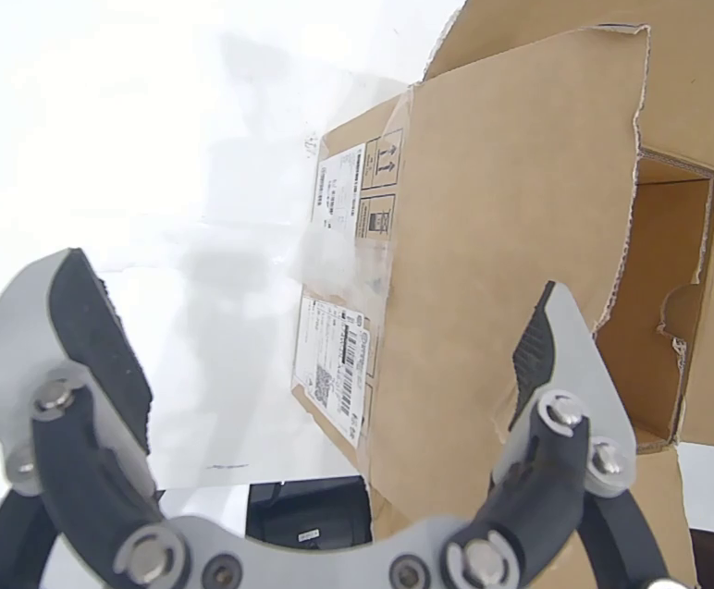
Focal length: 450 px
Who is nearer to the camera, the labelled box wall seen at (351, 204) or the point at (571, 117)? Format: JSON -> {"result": "point at (571, 117)"}
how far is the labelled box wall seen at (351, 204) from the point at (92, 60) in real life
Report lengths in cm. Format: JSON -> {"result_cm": 22.7}
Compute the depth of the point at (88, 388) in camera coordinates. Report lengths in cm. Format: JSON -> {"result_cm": 7.8}
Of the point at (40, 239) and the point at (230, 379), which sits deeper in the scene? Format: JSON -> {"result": "point at (230, 379)"}
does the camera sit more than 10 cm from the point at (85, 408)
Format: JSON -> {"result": false}
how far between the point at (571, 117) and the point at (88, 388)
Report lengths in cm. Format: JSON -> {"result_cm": 17.3}
